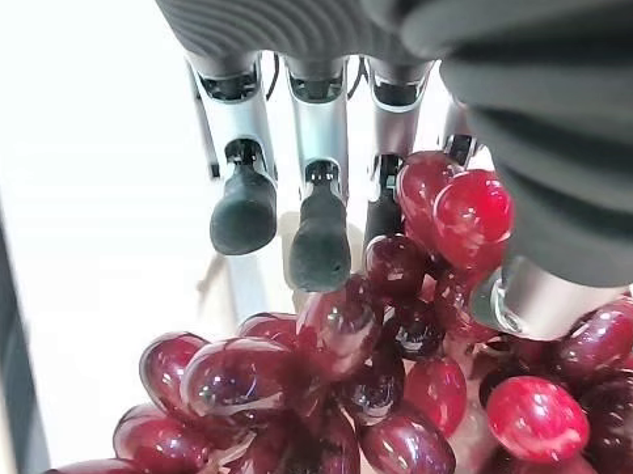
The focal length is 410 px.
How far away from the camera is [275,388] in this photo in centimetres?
9.3

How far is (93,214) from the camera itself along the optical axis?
136 mm

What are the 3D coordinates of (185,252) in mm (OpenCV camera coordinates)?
(-42, 5, 139)

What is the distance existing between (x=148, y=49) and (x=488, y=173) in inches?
4.69

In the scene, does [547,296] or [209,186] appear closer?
[547,296]

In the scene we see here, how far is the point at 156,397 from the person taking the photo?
0.11 meters

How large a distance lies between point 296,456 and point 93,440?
0.07 m

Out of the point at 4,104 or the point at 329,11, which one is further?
the point at 4,104

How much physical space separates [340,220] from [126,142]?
78 millimetres

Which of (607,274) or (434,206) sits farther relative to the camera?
(434,206)

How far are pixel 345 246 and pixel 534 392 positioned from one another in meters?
0.06

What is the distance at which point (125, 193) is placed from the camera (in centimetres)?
13.9

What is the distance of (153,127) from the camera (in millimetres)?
146

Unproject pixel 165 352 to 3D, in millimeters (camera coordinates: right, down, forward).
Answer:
(-38, 30, 108)

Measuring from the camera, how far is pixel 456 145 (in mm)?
124

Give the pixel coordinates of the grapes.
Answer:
[409, 451]

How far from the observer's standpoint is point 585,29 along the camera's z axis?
40mm

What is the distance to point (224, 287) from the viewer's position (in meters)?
0.14
